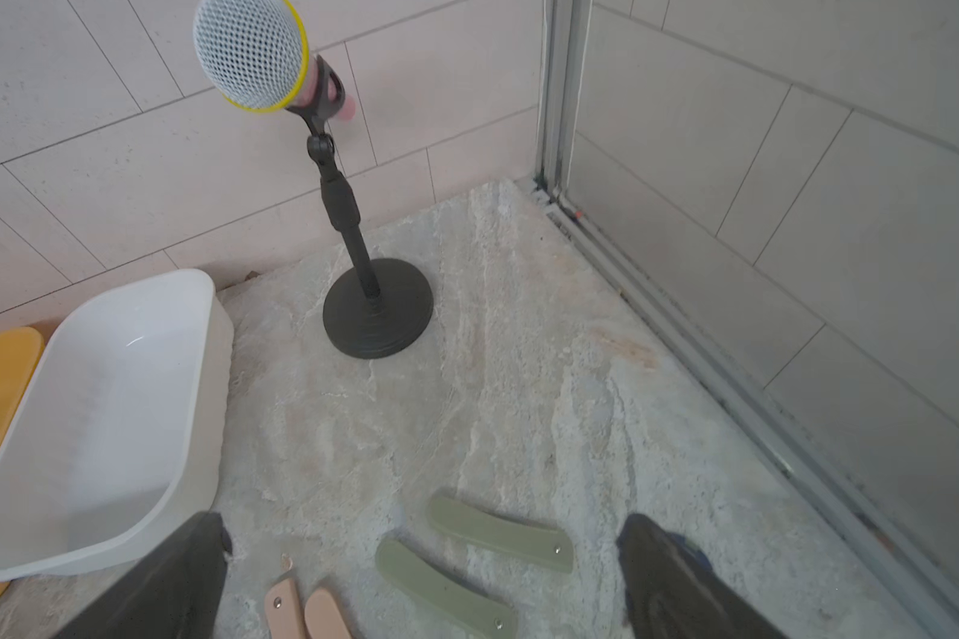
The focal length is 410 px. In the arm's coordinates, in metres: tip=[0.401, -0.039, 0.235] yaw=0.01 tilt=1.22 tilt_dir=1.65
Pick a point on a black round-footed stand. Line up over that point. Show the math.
Black round-footed stand: pixel (380, 300)
Where the gripper would land: (488, 635)
Offset right in the picture: about -0.082 m
Offset up in the picture: about 0.252 m
Picture right, in the arm's axes = (cos(yaw), sin(yaw)) = (cos(0.01), sin(0.01)) = (1.000, 0.010)
Picture up, in the arm's axes = (-sin(yaw), cos(yaw)) = (-0.010, 1.000)
Move = offset right * picture right + offset up * picture up = -0.082 * (1.000, 0.010) + 0.252 * (-0.010, 1.000) = (-0.085, 0.251) m
Target = tip + move = (0.401, -0.039) + (-0.085, 0.251) = (0.316, 0.212) m
Distance to move = sqrt((-0.085)^2 + 0.251^2) = 0.265 m
Lined up to begin with (within 0.02 m)? 0.265 >= 0.02, so no
